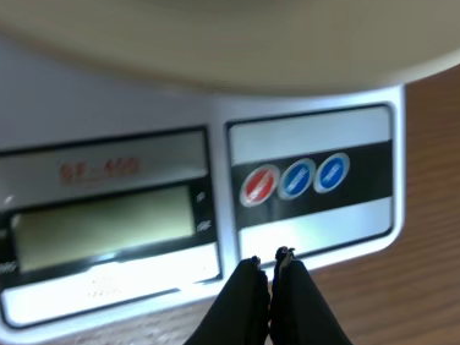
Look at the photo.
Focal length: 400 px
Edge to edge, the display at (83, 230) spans 1.8 centimeters.
